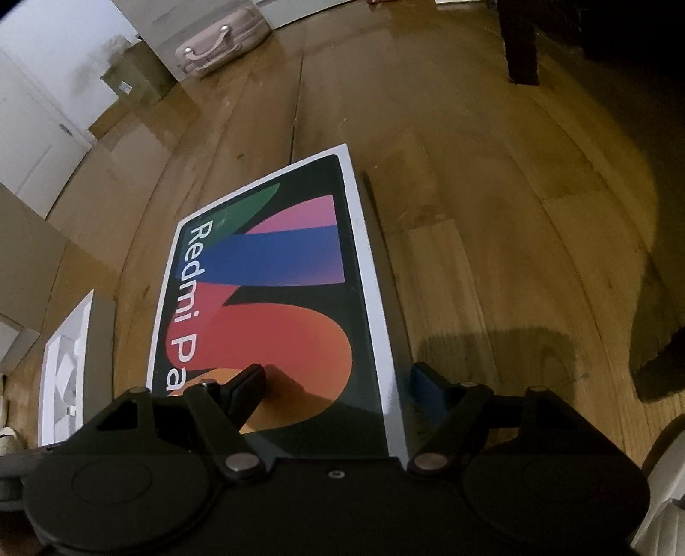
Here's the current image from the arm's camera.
**Estimate the distance from the camera to the spot at (198, 358).**
17 centimeters.

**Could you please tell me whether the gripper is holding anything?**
The gripper's jaws are open and don't appear to be holding anything, though they are right by the edge of a Redmi Pad box.

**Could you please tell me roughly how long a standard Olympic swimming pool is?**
A standard Olympic swimming pool is 50 metres long.

**the depth at the spot at (312, 300)?**
15 centimeters.

**Range to the pink suitcase at pixel (218, 38)?**
63 centimeters.

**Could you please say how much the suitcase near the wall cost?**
I'm sorry, but I can't tell what the suitcase cost from a photo.

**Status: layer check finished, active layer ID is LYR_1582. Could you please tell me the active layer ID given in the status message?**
The active layer ID is LYR_1582.

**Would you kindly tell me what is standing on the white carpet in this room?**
There isn't a white carpet here, as the floor is brown wood.

